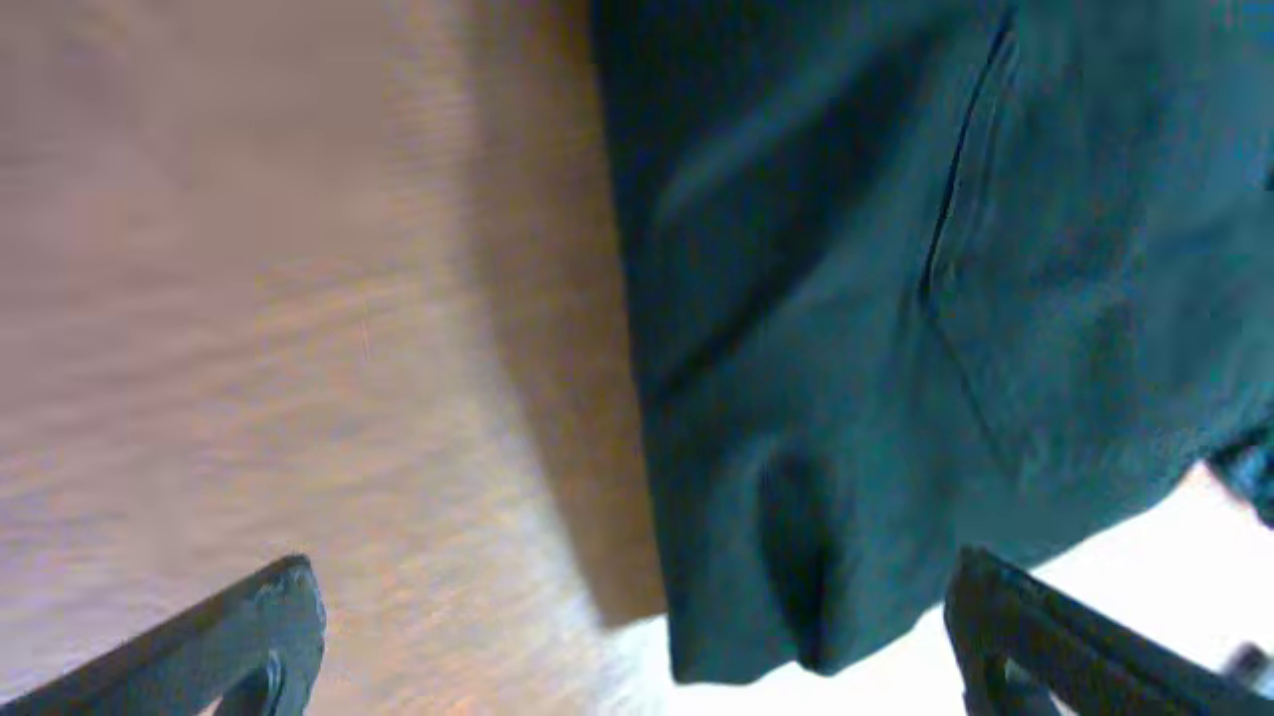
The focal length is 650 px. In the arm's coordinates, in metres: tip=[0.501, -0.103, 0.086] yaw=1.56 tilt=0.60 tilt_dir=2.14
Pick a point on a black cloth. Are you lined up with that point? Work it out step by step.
Black cloth: pixel (944, 201)
Going straight down, the gripper lands at: (462, 437)
Error right in the image ≈ 0.106 m
Error up in the image ≈ 0.064 m
Image right, in the arm's axes = (cos(yaw), sin(yaw)) = (cos(1.56), sin(1.56)) = (0.011, 1.000)
Image up, in the arm's axes = (-sin(yaw), cos(yaw)) = (-1.000, 0.011)
Move = error right * image right + error up * image up = 0.106 * (0.011, 1.000) + 0.064 * (-1.000, 0.011) = (-0.063, 0.107) m
Target = tip + move = (0.501, -0.103) + (-0.063, 0.107) = (0.438, 0.004) m
Distance to move = sqrt((-0.063)^2 + 0.107^2) = 0.124 m
Lined up (within 0.02 m)? 0.124 >= 0.02, so no
